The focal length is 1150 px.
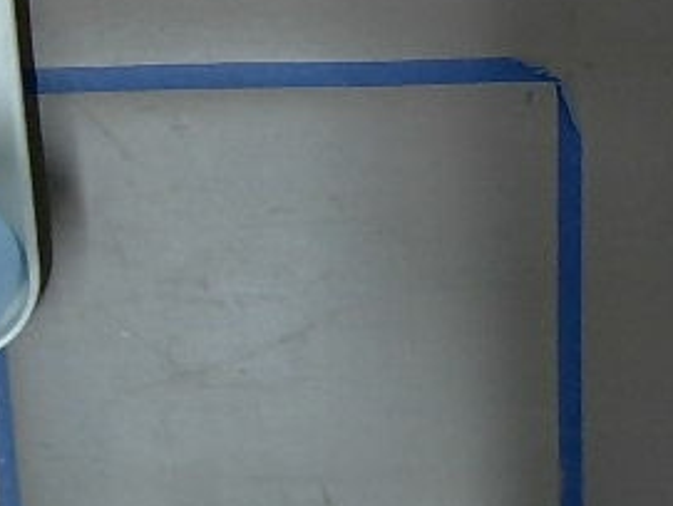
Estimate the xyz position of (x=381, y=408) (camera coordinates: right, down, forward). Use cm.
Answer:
(1.9, 6.5, 49.4)

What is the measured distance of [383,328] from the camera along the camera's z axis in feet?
1.59

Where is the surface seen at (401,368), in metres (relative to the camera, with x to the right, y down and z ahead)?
(0.027, 0.048, 0.489)

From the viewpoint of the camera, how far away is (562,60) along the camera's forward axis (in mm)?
452

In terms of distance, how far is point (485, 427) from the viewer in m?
0.49

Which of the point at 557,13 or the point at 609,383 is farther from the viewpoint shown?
the point at 609,383

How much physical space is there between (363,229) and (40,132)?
136 millimetres

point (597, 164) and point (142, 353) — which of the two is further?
point (142, 353)

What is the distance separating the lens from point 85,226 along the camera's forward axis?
0.48 meters

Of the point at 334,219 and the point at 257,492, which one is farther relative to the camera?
the point at 257,492

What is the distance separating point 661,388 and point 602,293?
0.05 meters

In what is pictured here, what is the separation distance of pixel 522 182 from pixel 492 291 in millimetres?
48

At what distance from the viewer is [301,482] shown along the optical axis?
0.50 metres

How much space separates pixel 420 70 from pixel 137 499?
22.1 centimetres

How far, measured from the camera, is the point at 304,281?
0.48 m

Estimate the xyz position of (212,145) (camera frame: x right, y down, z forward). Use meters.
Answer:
(-0.050, -0.044, 0.469)

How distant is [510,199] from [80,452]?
0.697 feet

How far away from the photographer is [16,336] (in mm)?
496

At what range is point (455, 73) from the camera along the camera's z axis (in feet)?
1.49

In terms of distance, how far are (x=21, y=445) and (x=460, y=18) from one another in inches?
10.20

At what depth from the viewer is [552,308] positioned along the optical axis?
1.570ft
